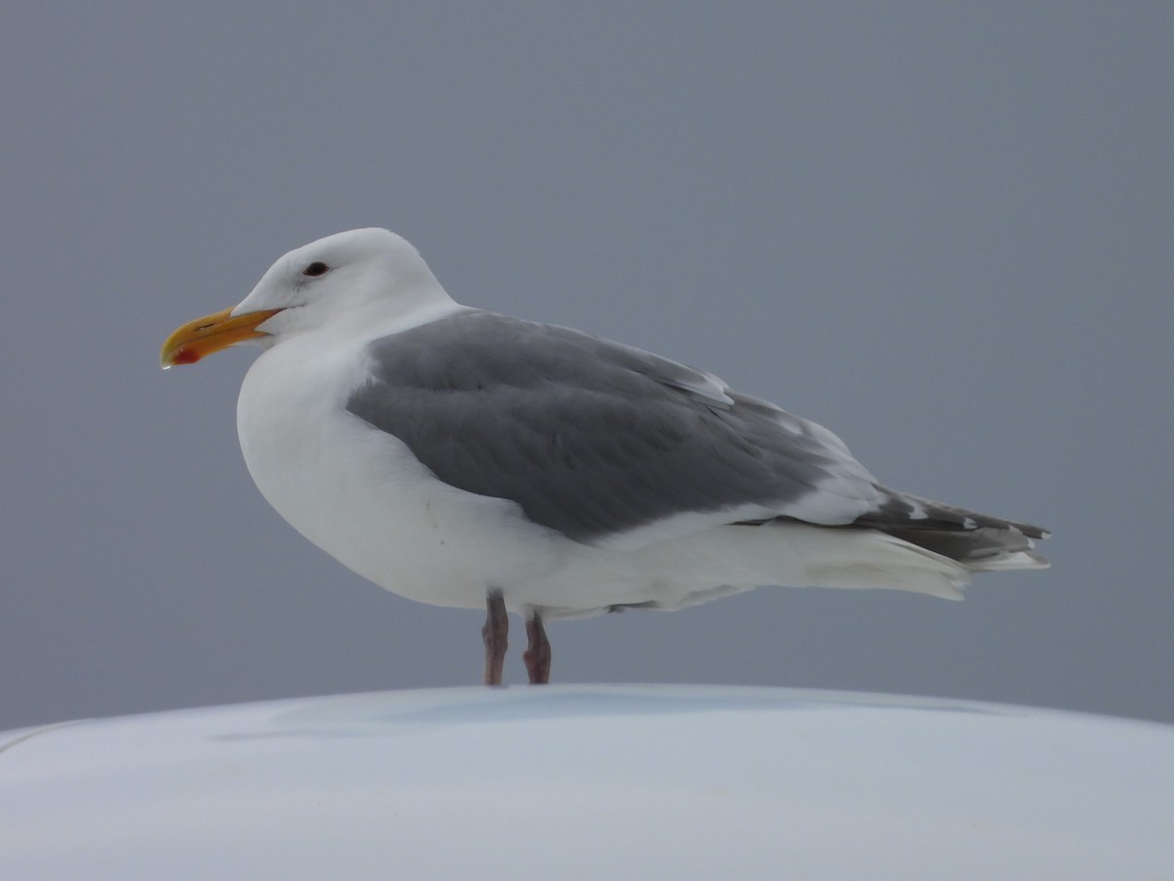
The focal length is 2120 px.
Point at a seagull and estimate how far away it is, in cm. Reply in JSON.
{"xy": [548, 462], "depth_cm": 135.7}
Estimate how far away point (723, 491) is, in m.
1.359
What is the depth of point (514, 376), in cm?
138.1
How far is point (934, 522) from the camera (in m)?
1.375
